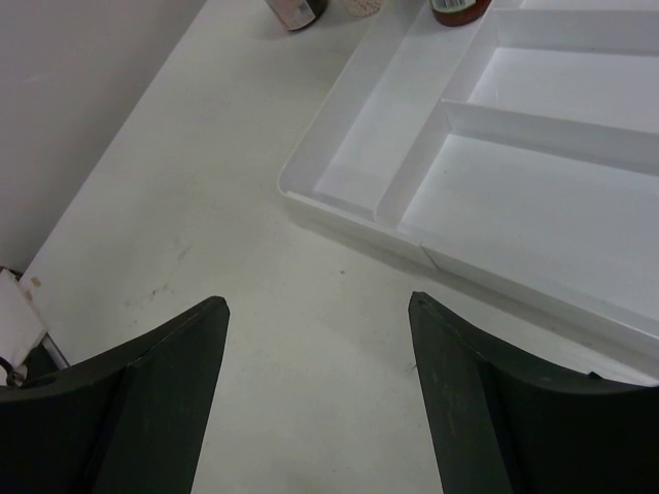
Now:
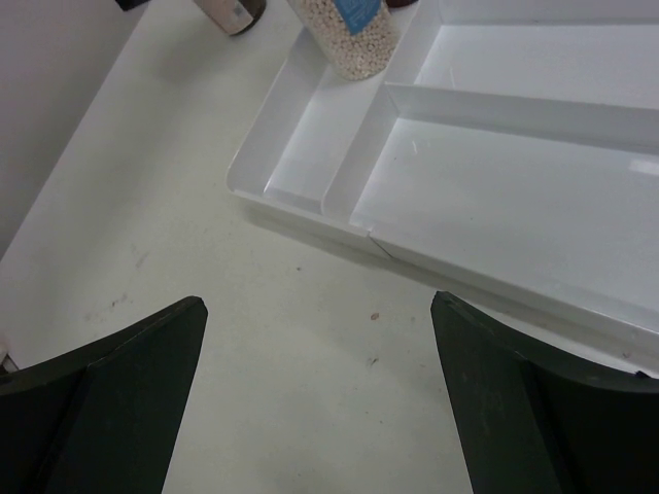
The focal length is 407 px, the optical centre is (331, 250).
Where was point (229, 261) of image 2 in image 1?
[272, 260]
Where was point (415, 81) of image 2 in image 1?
[469, 100]
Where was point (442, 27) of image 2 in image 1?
[497, 49]
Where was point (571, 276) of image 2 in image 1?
[619, 298]
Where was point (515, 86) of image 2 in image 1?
[569, 111]
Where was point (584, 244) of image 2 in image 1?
[633, 268]
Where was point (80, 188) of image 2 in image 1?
[126, 179]
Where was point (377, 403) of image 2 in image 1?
[416, 407]
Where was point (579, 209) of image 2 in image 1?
[629, 234]
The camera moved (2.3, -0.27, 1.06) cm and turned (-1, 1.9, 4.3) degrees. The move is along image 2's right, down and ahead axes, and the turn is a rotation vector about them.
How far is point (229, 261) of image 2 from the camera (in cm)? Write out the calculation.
In image 1: (272, 260)
Lens distortion: small
Without the rotation = (272, 260) rotated by (1, -1.9, -4.3) degrees = (259, 258)
Shift in x = 259 − 229 = 30 px
Pixels from centre = 259 − 331 = -72 px
Depth = (focal length × move right − pixels from centre × move ahead) / shift = (407 × 2.3 − (-72) × 1.06) / 30 = (936.1 − (-76.32)) / 30 = 1012.42 / 30 = 33.7 cm
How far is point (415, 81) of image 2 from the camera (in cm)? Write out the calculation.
In image 1: (469, 100)
Lens distortion: small
Without the rotation = (469, 100) rotated by (1, -1.9, -4.3) degrees = (443, 84)
Shift in x = 443 − 415 = 28 px
Pixels from centre = 443 − 331 = 112 px
Depth = (focal length × move right − pixels from centre × move ahead) / shift = (407 × 2.3 − 112 × 1.06) / 28 = (936.1 − 118.72) / 28 = 817.38 / 28 = 29.2 cm
